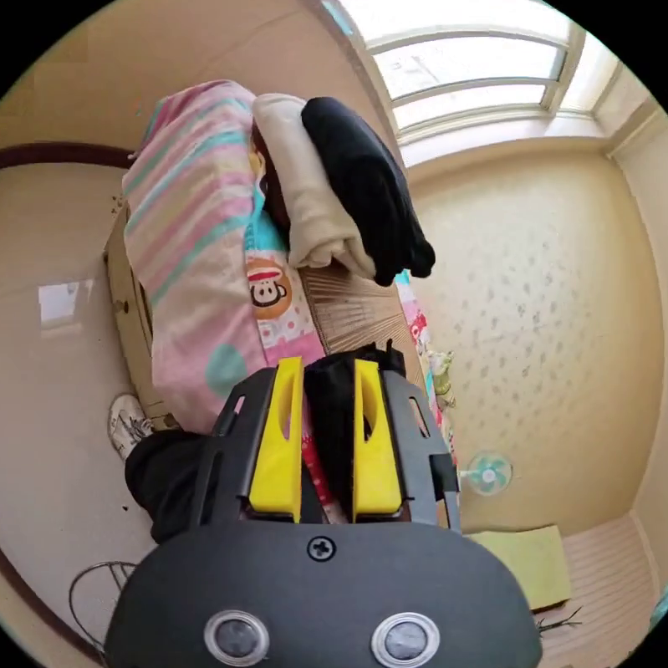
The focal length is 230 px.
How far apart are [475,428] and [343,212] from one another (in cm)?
249.0

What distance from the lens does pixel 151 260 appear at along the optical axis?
1.368 ft

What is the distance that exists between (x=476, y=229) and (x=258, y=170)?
7.184ft

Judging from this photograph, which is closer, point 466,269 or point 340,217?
point 340,217

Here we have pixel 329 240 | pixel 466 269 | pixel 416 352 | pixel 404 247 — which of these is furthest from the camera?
pixel 466 269

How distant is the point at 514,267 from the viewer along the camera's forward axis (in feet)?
5.673

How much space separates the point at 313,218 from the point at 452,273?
2069 mm

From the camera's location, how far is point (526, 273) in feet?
5.527

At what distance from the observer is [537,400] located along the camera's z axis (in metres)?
1.716

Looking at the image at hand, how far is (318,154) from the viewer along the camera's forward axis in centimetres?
31.0

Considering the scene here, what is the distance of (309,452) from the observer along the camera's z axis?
33.4 centimetres

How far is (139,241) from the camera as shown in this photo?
1.310 ft

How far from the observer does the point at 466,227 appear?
188.1 centimetres

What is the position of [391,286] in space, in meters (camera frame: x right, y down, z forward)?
(0.305, -0.257, 1.223)

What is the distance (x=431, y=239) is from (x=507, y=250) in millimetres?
718

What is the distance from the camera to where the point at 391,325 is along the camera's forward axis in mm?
977

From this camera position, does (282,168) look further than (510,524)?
No

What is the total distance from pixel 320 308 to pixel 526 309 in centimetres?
219.0

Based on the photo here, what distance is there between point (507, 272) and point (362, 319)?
1.927 m

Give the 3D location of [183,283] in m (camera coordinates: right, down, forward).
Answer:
(-0.279, -0.100, 0.384)

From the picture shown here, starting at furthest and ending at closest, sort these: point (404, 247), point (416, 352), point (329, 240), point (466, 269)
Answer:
1. point (466, 269)
2. point (416, 352)
3. point (404, 247)
4. point (329, 240)

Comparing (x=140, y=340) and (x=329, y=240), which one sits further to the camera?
(x=140, y=340)

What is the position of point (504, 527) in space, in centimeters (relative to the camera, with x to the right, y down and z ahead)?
(222.4, 237.6, 183.2)
